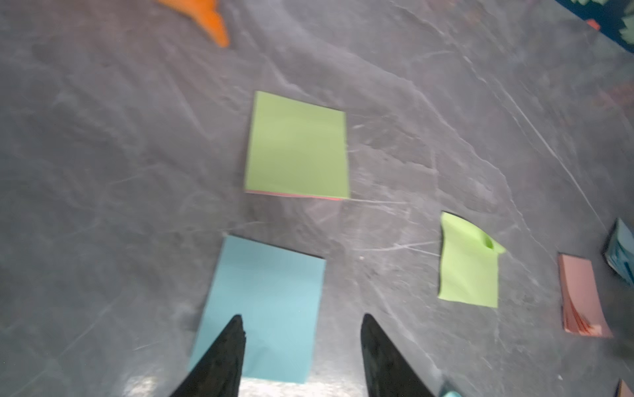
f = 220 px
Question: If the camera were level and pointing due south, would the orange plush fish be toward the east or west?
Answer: east

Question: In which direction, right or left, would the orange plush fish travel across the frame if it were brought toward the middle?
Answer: right

